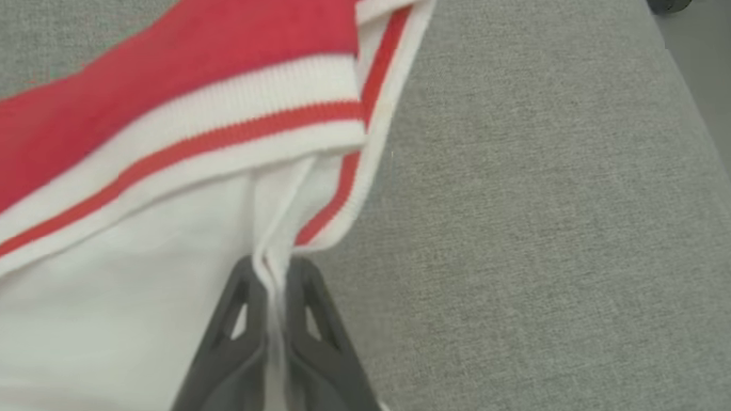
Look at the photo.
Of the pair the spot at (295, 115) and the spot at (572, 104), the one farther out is the spot at (572, 104).
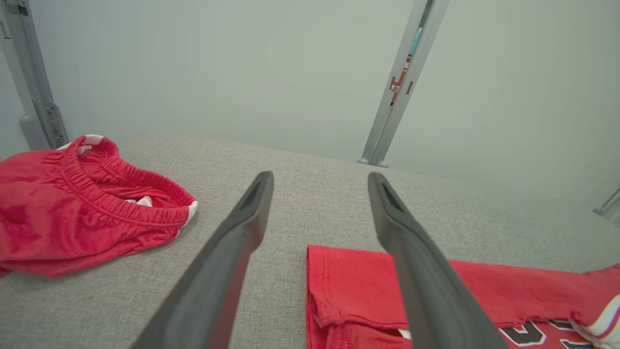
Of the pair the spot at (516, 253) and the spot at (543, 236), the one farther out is the spot at (543, 236).
